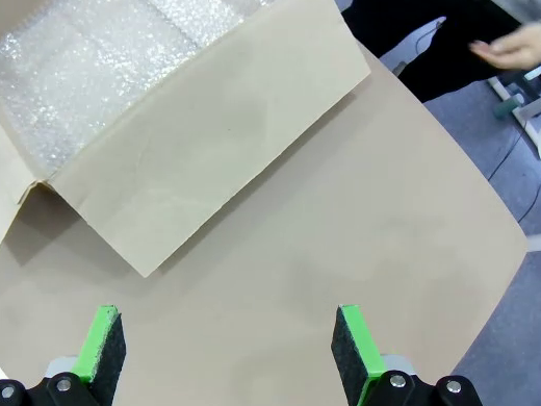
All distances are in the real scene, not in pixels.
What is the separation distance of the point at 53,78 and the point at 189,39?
6.72 inches

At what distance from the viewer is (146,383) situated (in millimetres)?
349

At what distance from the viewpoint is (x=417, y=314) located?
412 mm

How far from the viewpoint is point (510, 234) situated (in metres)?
0.456

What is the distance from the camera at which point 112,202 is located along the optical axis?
0.304 meters

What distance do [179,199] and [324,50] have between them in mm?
215

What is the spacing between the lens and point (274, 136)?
0.371 m

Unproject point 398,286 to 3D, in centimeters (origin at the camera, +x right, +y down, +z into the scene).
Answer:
(15.0, 9.6, 41.3)

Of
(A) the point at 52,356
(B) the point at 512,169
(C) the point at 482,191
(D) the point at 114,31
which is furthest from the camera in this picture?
(B) the point at 512,169

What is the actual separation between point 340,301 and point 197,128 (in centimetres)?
23.6

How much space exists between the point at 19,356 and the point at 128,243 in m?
0.203

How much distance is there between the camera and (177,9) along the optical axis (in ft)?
1.359

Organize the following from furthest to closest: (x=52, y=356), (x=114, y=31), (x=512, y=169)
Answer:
(x=512, y=169), (x=114, y=31), (x=52, y=356)

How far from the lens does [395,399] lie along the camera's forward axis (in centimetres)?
8.3

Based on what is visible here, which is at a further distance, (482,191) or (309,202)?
(482,191)

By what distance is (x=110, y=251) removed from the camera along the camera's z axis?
1.208ft

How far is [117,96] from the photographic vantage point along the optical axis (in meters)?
0.388

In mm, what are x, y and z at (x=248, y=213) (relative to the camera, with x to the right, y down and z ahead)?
(-24, 12, 399)

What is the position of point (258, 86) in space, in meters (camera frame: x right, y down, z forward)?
(-0.011, -0.111, 0.347)

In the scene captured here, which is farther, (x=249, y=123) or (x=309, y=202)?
(x=309, y=202)

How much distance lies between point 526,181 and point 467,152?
1.330 ft

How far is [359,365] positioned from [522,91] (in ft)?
6.813
